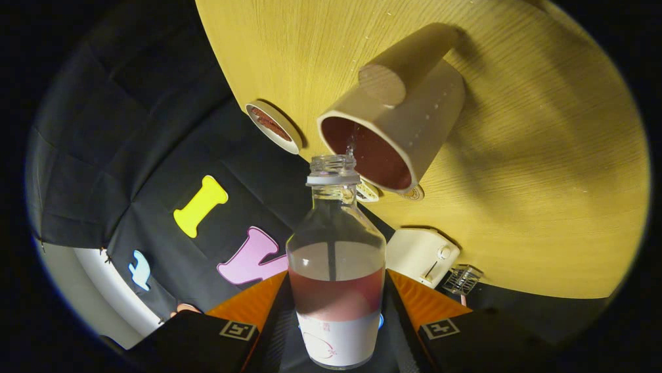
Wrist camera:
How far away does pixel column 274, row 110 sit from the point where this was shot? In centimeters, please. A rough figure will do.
49 cm.
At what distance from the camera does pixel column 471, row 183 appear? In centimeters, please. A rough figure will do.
Somewhere near 26 cm.
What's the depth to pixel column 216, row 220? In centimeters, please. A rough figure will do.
Close to 78 cm.
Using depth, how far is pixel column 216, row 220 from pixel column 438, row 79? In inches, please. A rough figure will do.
approx 35 in
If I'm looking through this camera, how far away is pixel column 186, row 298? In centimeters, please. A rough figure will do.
About 71 cm.
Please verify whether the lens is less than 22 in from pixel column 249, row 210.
no
